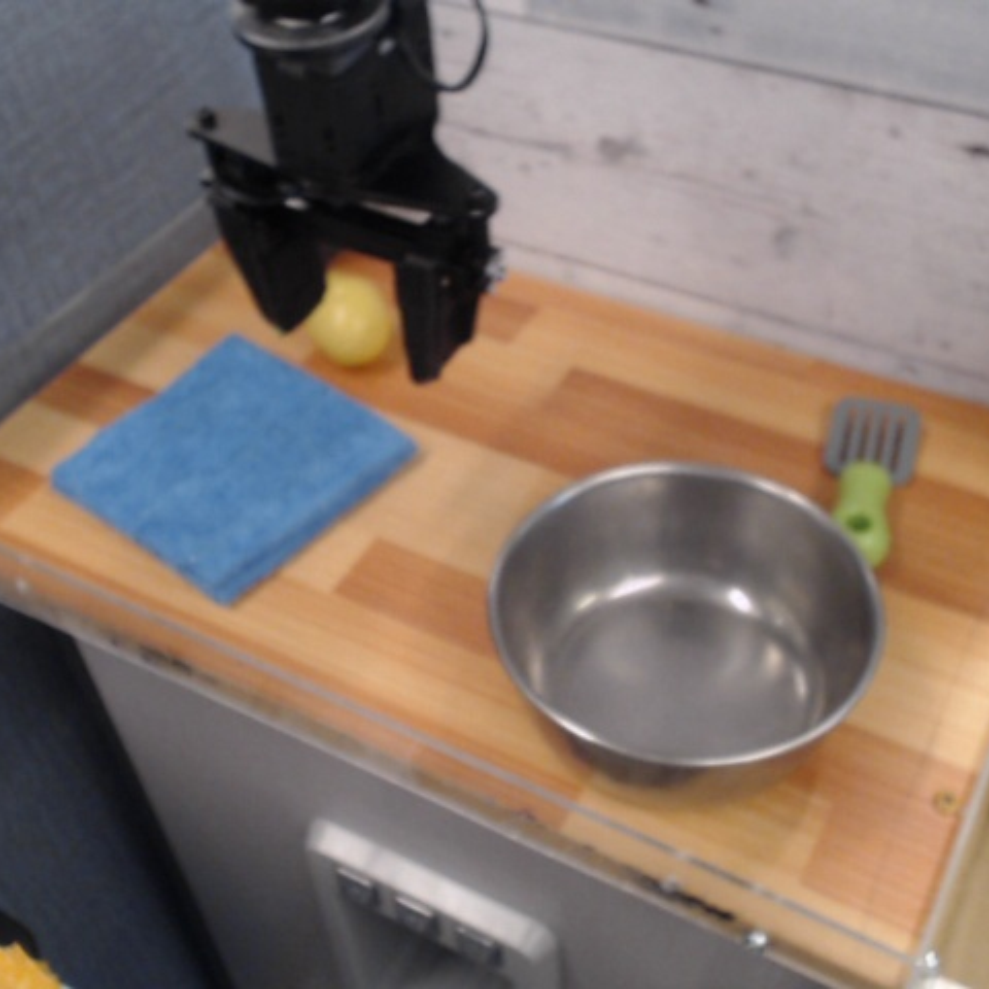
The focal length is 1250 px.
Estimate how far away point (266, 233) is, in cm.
38.5
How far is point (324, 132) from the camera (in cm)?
33.8
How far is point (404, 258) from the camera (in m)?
0.358
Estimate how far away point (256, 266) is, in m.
0.390
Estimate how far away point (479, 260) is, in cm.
35.6
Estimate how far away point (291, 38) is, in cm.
31.8
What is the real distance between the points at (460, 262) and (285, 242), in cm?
7.4
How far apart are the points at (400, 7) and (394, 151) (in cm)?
3.9
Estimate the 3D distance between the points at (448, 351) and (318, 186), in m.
0.061
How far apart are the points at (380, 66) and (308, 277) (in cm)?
9.3
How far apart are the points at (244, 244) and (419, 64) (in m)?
0.078
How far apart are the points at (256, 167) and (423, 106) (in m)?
0.052
